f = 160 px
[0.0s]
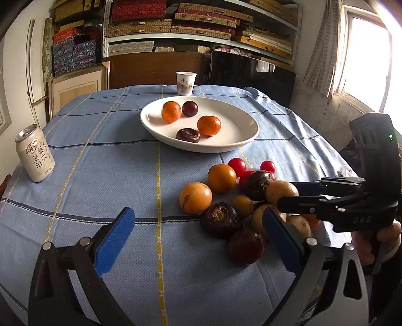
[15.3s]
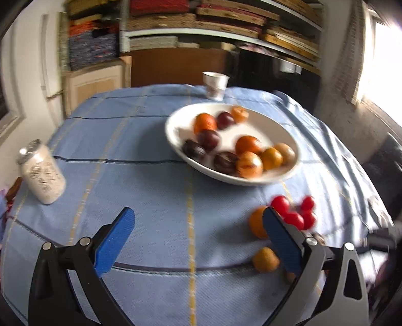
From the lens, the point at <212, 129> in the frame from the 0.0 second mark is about 0.285 metres away.
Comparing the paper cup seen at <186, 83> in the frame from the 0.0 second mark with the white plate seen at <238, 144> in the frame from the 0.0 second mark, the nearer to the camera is the white plate.
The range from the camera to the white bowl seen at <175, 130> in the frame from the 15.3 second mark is 0.275 metres.
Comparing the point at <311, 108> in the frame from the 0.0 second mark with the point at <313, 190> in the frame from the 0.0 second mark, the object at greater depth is the point at <311, 108> in the frame from the 0.0 second mark.
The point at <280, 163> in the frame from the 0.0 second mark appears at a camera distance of 0.288 metres.
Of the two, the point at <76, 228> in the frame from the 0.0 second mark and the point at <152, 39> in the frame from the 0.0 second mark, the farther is the point at <152, 39> in the frame from the 0.0 second mark.
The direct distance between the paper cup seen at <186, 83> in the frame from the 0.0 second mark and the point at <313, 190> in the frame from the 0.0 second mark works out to 0.494 metres.
